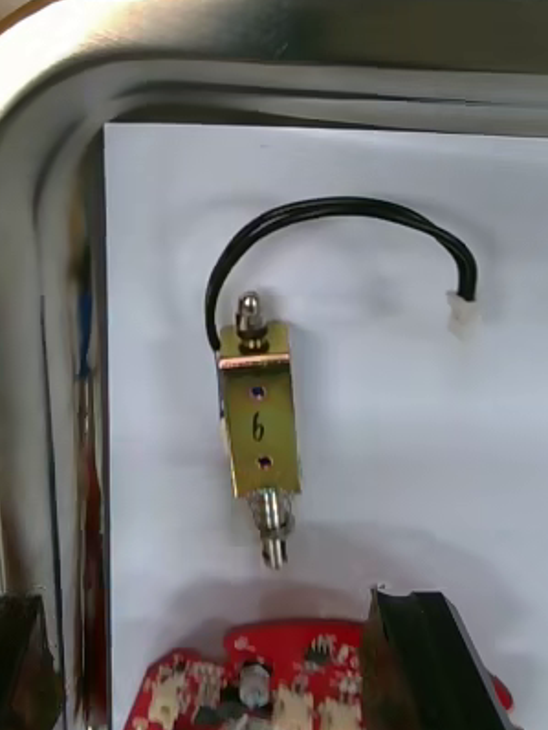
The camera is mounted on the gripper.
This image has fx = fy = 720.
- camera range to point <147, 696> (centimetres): 17
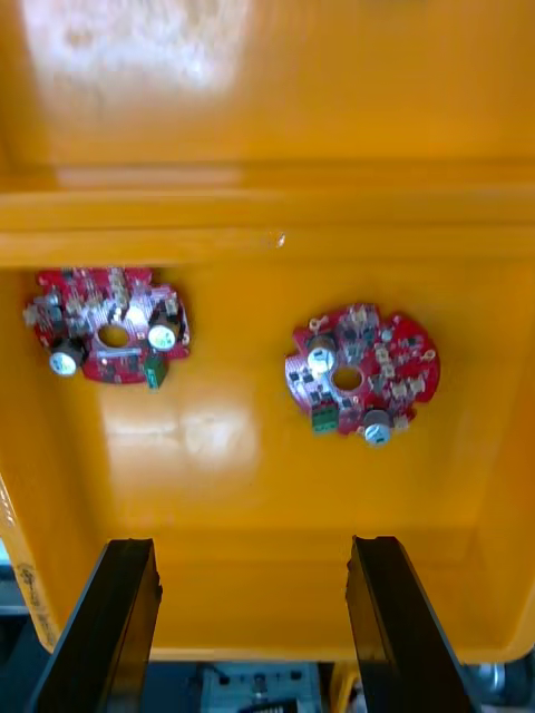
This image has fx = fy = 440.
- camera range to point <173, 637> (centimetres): 32
